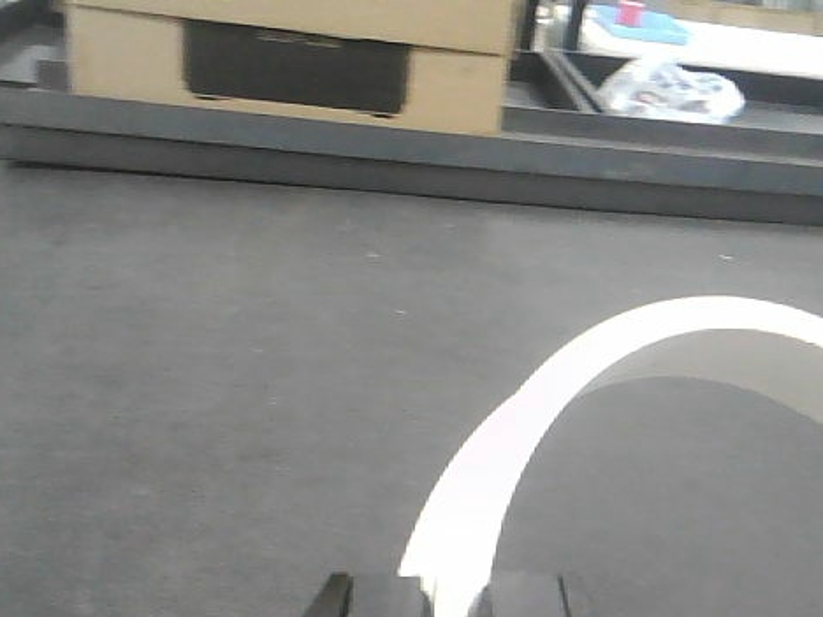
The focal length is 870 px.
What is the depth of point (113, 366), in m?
0.65
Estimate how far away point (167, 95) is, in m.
0.94
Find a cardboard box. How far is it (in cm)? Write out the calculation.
Pixel: (245, 65)
Edges: (68, 35), (506, 79)
Span in pixels = sqrt((506 - 68)^2 + (79 - 35)^2) = 440 px
True span ≈ 45.7 cm
Depth = focal length * true span / span in pixels = 870 * 45.7 / 440 = 90.4 cm
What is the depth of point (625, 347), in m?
0.17
